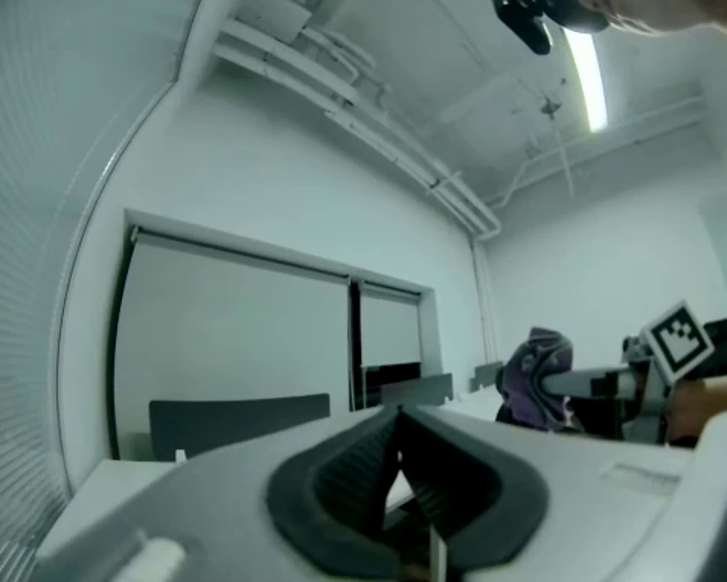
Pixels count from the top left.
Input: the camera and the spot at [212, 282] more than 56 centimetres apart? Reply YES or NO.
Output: YES
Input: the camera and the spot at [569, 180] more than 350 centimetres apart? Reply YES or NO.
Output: NO
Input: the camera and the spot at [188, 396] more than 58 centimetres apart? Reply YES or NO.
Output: YES
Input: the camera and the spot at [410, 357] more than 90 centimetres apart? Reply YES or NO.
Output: YES
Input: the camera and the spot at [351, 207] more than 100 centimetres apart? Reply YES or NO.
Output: YES
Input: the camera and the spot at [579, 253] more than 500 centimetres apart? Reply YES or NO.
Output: NO
